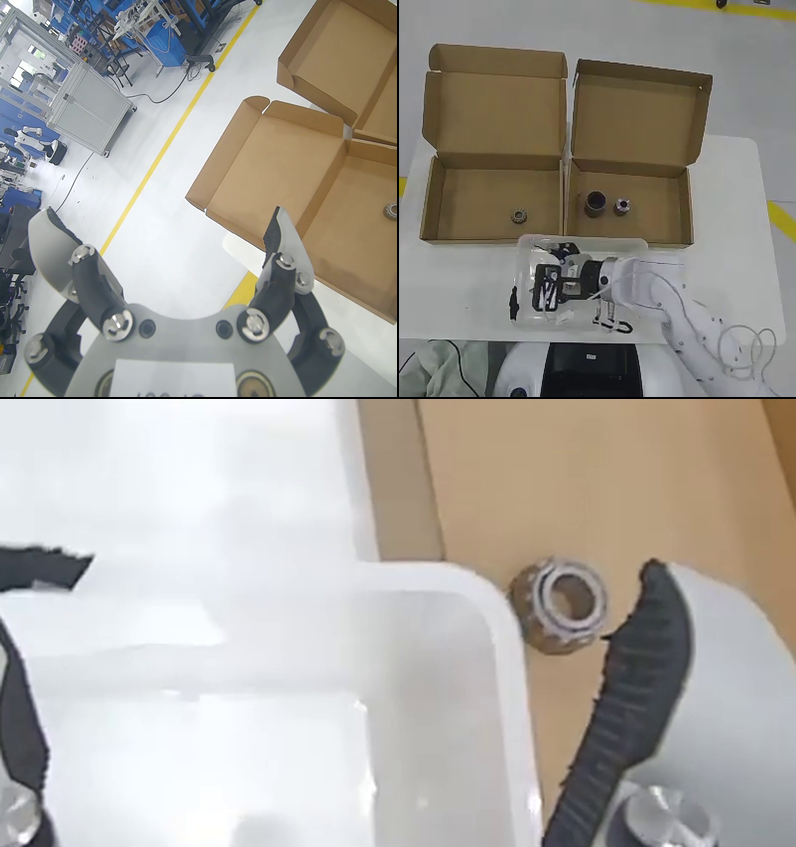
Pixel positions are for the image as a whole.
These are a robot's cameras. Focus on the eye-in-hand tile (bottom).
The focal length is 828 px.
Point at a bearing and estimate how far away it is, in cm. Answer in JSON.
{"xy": [558, 600], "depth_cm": 32.4}
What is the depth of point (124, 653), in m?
0.282
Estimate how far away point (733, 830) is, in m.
0.087
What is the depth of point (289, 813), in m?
0.289
